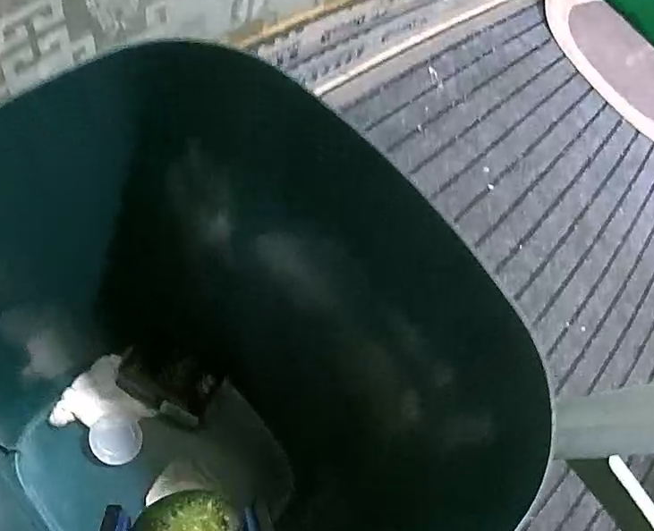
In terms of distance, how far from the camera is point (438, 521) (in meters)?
0.195

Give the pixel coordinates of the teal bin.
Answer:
(473,346)

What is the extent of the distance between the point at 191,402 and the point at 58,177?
22.0cm

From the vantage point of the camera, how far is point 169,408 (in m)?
0.379

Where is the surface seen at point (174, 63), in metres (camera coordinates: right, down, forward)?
(-0.056, -0.083, 0.206)

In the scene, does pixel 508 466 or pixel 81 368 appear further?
pixel 81 368

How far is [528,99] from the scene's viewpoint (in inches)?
27.77

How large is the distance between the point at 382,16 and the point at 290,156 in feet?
1.246

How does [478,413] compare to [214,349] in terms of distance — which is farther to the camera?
[214,349]

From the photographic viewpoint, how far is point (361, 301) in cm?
24.4

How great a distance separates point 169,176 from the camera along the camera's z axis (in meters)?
0.260

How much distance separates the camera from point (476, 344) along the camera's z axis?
0.659 ft

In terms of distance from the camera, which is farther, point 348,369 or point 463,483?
point 348,369

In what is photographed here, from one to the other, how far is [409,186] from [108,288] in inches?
8.41

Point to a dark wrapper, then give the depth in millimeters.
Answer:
[169,382], 386 millimeters

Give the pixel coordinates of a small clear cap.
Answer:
(115,442)

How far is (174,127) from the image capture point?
0.772 feet

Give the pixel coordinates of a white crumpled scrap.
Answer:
[89, 400]

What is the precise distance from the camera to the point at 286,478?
1.287 feet

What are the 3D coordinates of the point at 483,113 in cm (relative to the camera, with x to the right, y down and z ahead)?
(20.3, -19.4, 66.0)

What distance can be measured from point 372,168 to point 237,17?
24.0 centimetres
